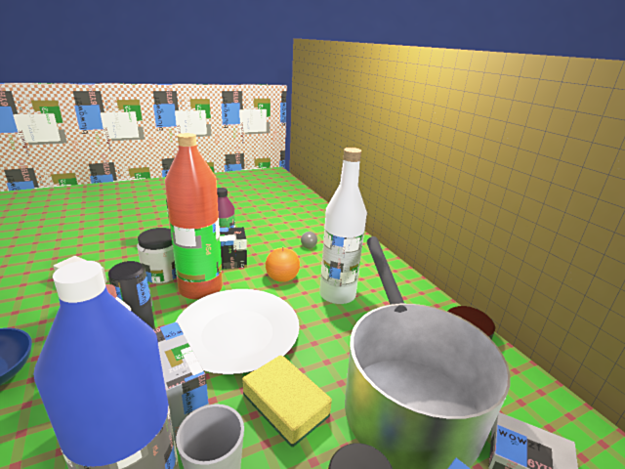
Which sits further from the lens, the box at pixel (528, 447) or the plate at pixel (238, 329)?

the plate

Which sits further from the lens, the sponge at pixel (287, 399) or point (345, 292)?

point (345, 292)

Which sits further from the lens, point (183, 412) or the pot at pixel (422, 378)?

the pot at pixel (422, 378)

